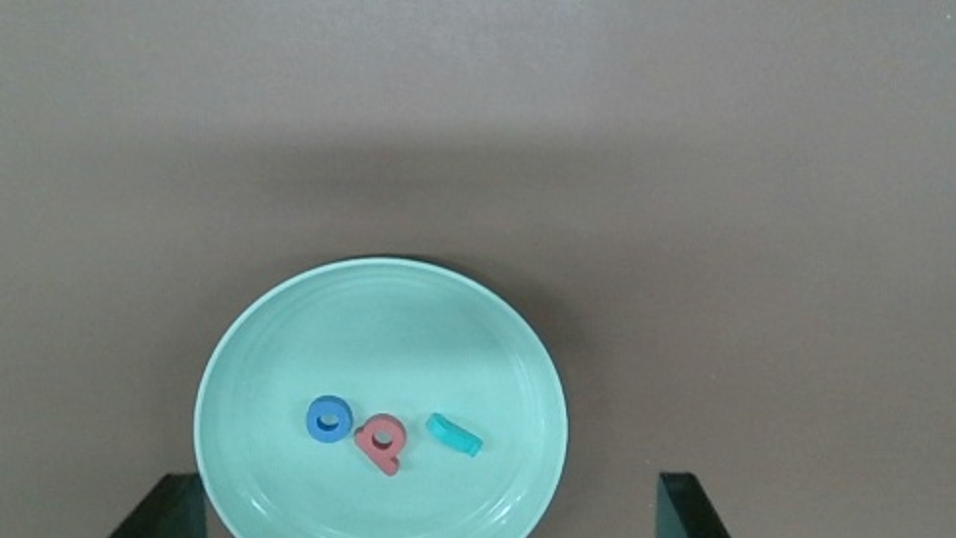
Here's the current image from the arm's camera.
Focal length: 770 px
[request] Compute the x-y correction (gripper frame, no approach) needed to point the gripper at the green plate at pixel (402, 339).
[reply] Left by 3.3 cm, then down by 3.6 cm
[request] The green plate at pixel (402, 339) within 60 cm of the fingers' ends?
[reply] Yes
